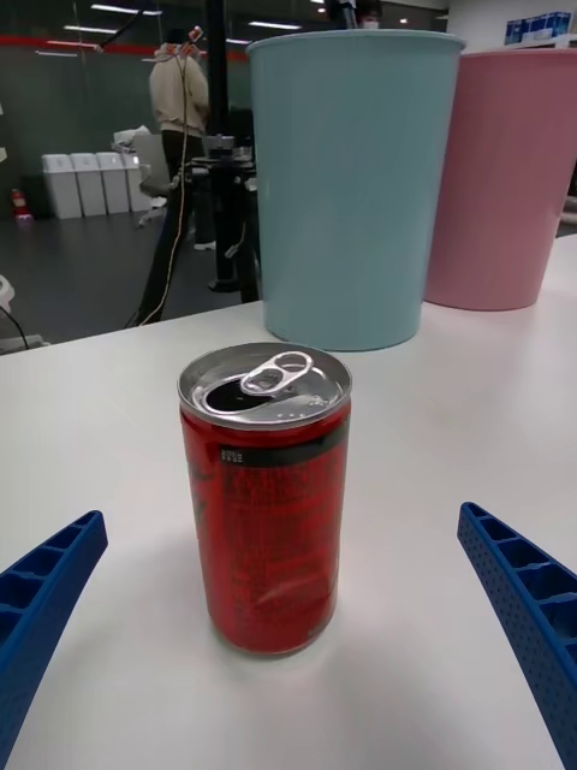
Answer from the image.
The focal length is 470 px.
Query: will need to grip the light blue bin located at x=349, y=157, how wide is it
Result: 0.142 metres
Query: Give the depth of the pink bin located at x=511, y=153 relative to the camera.
Result: 0.414 metres
Query: What's the can located at x=265, y=448's width?
Result: 0.048 metres
Query: Of the can located at x=265, y=448 and the light blue bin located at x=349, y=157, which sits deeper in the scene?
Result: The light blue bin
